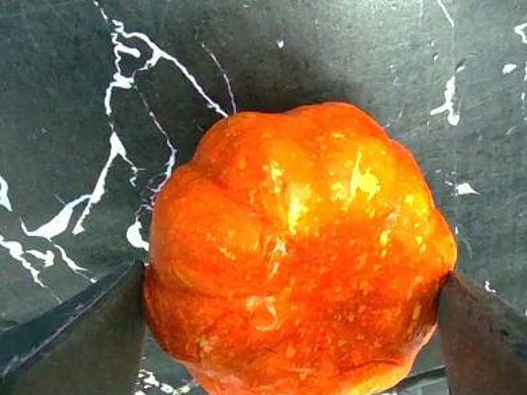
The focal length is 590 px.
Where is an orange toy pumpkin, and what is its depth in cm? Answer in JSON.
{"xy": [303, 243], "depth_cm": 12.2}
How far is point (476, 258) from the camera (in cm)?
21.4
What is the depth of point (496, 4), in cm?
15.5
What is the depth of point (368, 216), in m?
0.13
